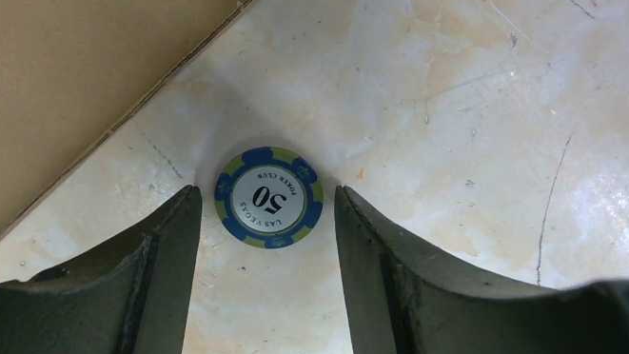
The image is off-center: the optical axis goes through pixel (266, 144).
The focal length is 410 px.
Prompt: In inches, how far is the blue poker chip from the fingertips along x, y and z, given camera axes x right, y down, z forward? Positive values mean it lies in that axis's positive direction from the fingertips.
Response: (0.0, 0.0, 0.1)

